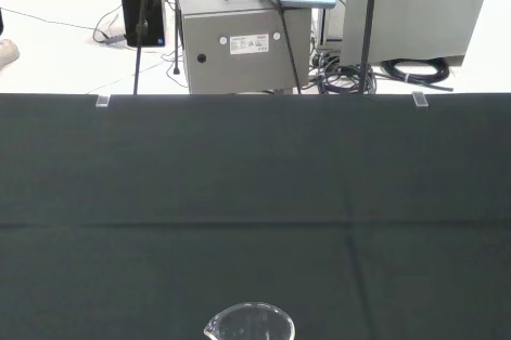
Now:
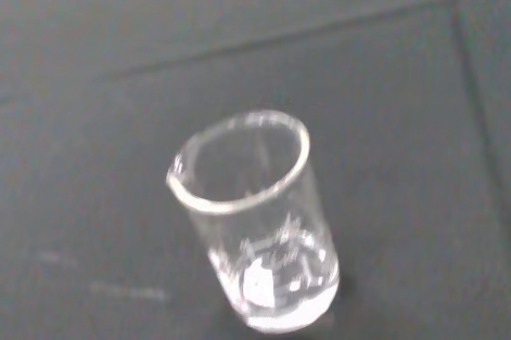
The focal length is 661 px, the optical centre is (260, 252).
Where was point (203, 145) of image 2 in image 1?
[227, 314]
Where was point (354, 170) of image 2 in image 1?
hidden
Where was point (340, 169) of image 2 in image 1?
hidden
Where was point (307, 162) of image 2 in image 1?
[293, 335]
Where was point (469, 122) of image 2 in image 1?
[360, 310]
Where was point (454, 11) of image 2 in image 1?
[349, 230]
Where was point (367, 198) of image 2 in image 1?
out of view
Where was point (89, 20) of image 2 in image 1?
[78, 170]
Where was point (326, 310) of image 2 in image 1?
out of view
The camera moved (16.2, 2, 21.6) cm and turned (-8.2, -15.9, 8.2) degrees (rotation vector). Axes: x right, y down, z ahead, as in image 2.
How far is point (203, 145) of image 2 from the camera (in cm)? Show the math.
Match in image 1: (227, 314)
Lens distortion: small
With the camera's turn undone = (227, 314) rotated by (8.2, 15.9, -8.2) degrees = (415, 210)
Shift in x = 415 − 203 = 212 px
Pixels from centre = 415 − 260 = 155 px
Depth = (focal length × move right − pixels from centre × move ahead) ÷ shift = (661 × 16.2 − 155 × 21.6) ÷ 212 = (10708.2 − 3348) ÷ 212 = 7360.2 ÷ 212 = 34.7 cm
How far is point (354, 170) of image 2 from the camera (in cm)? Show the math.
Match in image 1: hidden, so can't triangulate
Estimated depth ≈ 43.5 cm
